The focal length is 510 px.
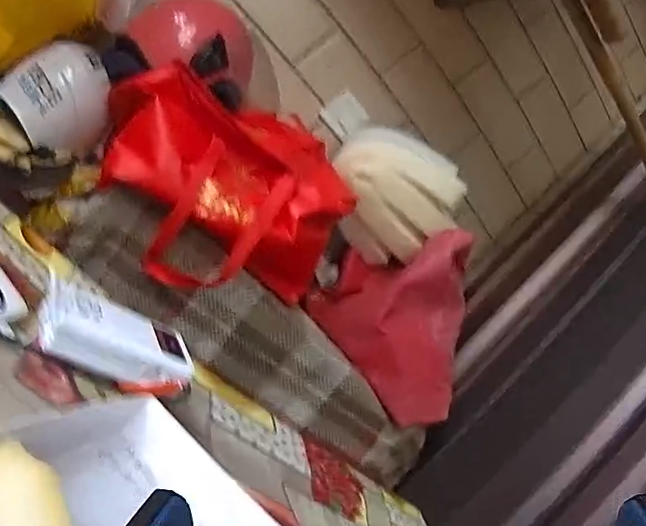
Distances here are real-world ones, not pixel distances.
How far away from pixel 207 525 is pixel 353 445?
1.735 ft

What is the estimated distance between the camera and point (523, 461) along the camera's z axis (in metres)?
0.99

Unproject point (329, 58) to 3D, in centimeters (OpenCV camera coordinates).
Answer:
(0.2, -43.6, 104.0)

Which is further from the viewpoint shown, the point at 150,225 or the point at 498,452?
the point at 498,452

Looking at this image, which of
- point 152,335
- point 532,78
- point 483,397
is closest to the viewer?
point 152,335

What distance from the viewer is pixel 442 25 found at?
1.09m

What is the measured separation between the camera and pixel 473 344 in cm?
105.4

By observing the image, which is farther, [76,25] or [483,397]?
[483,397]

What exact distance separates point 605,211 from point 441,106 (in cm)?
45.6

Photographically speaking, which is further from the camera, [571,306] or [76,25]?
[571,306]

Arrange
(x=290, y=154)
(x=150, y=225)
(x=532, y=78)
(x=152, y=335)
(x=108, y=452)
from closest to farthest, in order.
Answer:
(x=108, y=452) < (x=152, y=335) < (x=150, y=225) < (x=290, y=154) < (x=532, y=78)

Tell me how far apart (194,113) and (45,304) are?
1.246 feet

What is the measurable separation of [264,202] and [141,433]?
421mm

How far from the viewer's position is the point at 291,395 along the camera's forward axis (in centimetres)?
81.8

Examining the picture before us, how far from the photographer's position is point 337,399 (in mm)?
834

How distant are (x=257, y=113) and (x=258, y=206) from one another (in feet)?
0.63

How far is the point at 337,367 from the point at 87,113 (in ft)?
1.90

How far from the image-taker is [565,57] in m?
1.21

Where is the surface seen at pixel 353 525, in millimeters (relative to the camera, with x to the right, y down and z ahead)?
(31, 329, 590)

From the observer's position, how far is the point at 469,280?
1.22m

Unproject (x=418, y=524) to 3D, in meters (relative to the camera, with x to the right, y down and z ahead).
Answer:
(0.145, 0.409, 0.725)

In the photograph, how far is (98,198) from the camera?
67.2cm

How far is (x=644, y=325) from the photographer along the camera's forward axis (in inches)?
39.54
